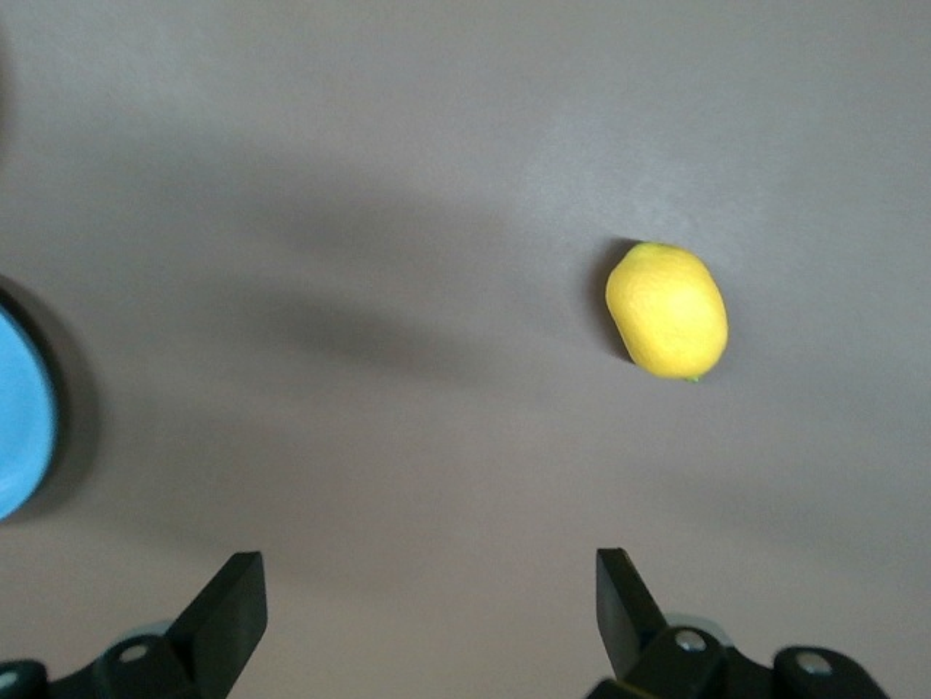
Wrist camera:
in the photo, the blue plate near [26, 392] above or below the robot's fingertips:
Above.
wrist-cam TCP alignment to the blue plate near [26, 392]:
29 cm to the left, 1 cm up.
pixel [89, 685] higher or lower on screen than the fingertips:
Lower.
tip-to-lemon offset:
12 cm to the right, 7 cm up, 15 cm forward.
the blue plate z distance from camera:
39 cm.
